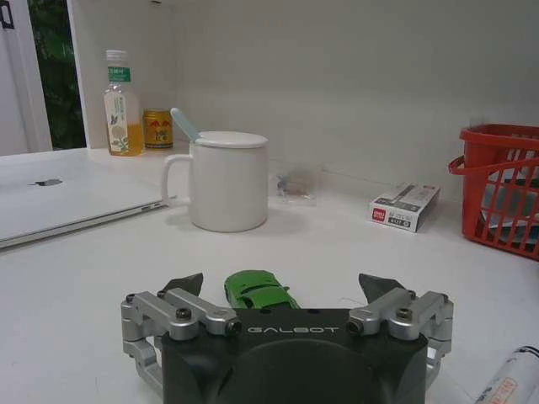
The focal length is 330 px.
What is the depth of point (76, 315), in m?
0.220
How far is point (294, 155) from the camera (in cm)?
68.0
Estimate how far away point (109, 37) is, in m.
0.715
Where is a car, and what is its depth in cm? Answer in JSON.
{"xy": [258, 291], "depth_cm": 20.9}
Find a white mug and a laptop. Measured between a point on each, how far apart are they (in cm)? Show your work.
White mug: pixel (226, 180), depth: about 33.5 cm
Laptop: pixel (68, 194), depth: about 41.1 cm
Offset in the image plane: about 20.7 cm
Depth offset = 41.1 - 33.5 = 7.6 cm
Distance = sqrt(offset in the image plane^2 + depth offset^2) = sqrt(20.7^2 + 7.6^2) = 22.1 cm
